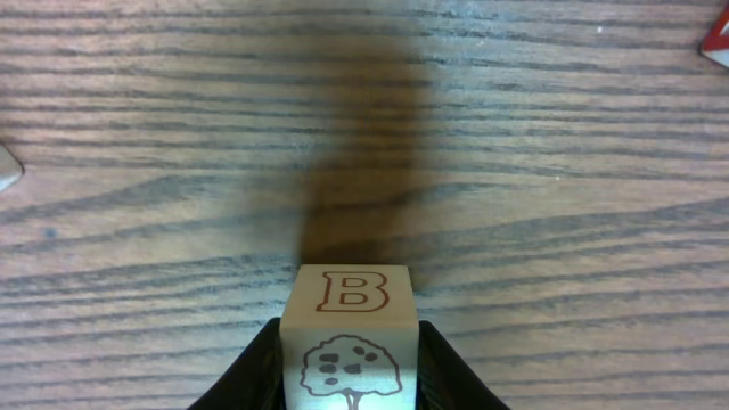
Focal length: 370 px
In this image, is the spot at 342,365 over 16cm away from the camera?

Nope

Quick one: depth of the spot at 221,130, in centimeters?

9.6cm

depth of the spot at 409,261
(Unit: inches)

4.2in

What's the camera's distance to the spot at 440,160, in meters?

0.098m

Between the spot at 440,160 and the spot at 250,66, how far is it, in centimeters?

5.4cm

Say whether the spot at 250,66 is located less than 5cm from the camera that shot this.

Nope

